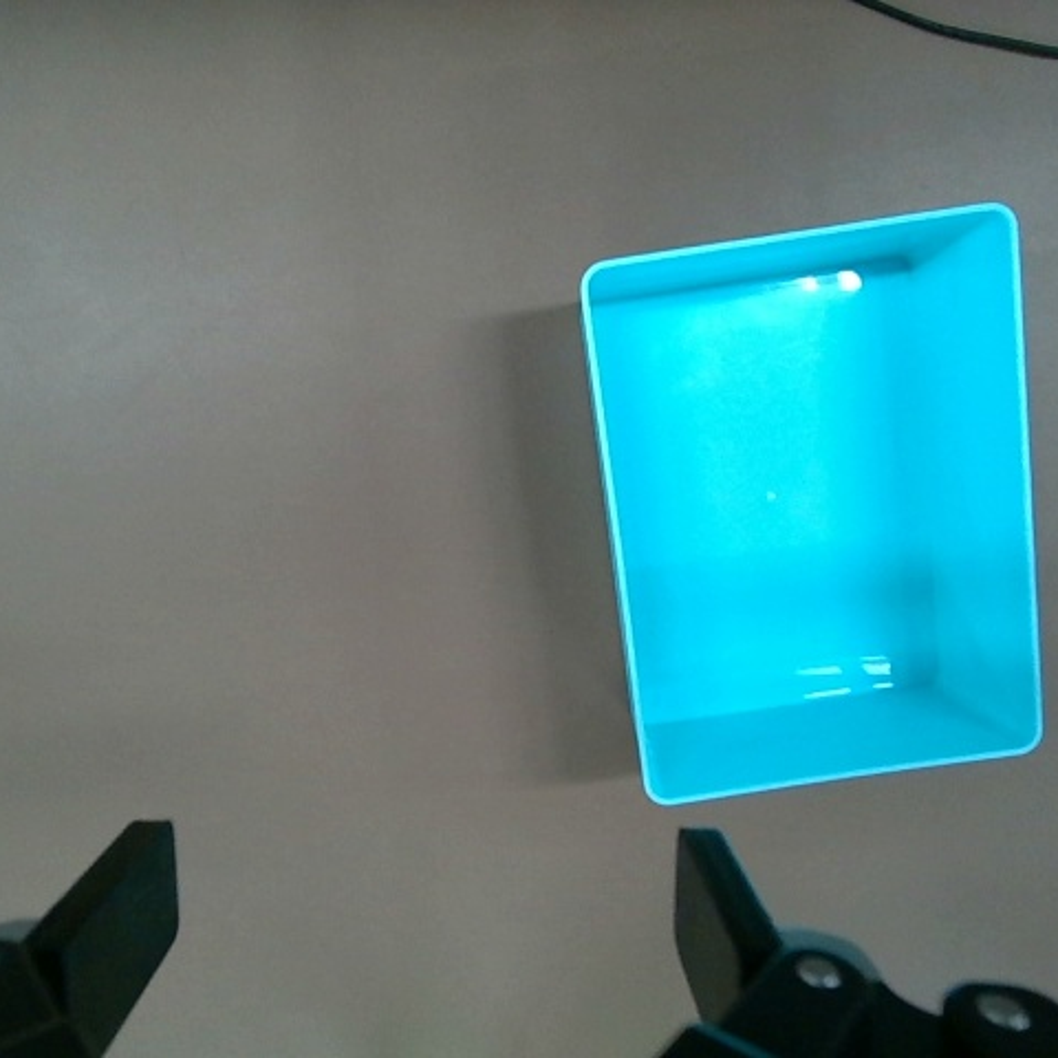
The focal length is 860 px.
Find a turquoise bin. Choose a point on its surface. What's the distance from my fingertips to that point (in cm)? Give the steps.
Where the fingertips would meet: at (433, 843), depth ~ 16.4 cm
Turquoise bin: at (810, 402), depth ~ 57.6 cm
Forward = object depth - fingertip depth = 57.6 - 16.4 = 41.2 cm
Right of the fingertips ~ 22.7 cm
Down from the fingertips ~ -14.8 cm
Total distance = sqrt(forward**2 + right**2 + down**2) = sqrt(41.2**2 + 22.7**2 + (-14.8)**2) = 49.3 cm
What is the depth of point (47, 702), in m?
0.611
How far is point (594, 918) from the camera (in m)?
0.635
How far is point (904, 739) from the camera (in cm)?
52.8
